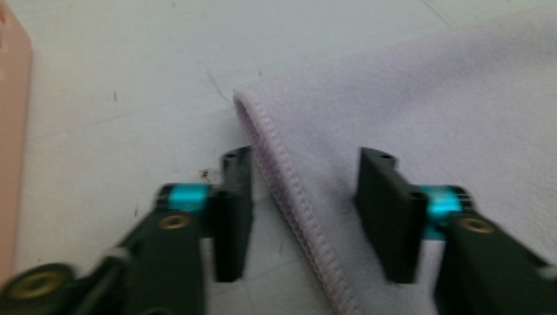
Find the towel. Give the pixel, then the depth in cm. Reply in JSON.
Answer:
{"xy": [432, 96], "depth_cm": 13.1}

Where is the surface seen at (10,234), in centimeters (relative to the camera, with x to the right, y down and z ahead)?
(-8.4, 2.4, 9.2)

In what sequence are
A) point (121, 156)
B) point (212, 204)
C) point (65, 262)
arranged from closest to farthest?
1. point (212, 204)
2. point (65, 262)
3. point (121, 156)

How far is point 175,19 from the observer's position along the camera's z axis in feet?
0.533

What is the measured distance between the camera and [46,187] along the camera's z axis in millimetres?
106

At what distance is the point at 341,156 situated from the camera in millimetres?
102

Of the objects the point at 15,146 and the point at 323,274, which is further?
the point at 15,146

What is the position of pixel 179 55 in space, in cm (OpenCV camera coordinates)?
(-4.9, -5.1, 14.8)

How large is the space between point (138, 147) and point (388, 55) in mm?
114

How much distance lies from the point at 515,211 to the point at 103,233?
0.138m

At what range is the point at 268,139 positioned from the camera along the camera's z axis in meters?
0.097

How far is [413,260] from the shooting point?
0.072 metres

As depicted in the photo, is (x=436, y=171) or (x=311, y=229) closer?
(x=311, y=229)

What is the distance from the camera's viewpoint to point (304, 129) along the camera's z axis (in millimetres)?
103

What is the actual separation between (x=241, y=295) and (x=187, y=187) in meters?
0.042

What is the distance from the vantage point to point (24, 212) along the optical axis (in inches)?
3.96

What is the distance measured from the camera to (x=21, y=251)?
3.71 inches
